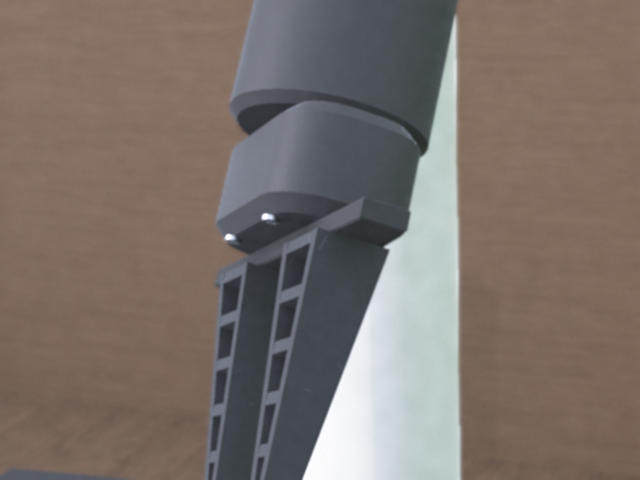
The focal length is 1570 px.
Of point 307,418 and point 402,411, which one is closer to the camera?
point 307,418

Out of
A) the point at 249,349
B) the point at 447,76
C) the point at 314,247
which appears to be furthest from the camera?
the point at 447,76

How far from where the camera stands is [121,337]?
4660 millimetres

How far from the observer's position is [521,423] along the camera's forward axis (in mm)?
4127

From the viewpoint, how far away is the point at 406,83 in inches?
17.36

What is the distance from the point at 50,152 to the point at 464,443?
1.50 m

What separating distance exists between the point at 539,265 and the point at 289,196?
143.63 inches

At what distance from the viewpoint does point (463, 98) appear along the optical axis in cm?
403.2

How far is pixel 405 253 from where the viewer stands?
0.70 m

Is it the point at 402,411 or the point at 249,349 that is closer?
the point at 249,349

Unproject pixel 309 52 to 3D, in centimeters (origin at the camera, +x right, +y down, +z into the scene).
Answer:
(-0.3, -5.2, 43.6)

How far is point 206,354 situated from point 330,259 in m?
4.15

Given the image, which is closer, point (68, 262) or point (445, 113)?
point (445, 113)

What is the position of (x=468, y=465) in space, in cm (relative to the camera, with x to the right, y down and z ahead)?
(39.0, 59.2, 412.8)

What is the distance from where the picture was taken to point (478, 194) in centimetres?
406.2

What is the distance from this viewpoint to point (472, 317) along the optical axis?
13.564ft

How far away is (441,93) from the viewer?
27.49 inches

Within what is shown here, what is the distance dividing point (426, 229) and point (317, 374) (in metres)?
0.30

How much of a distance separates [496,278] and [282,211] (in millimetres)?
3690

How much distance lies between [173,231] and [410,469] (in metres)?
3.80

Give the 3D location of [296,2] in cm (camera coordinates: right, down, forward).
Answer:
(-0.7, -6.7, 44.3)

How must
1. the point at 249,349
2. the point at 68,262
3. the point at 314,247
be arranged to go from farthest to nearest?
the point at 68,262, the point at 249,349, the point at 314,247

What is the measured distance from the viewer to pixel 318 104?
1.403 feet
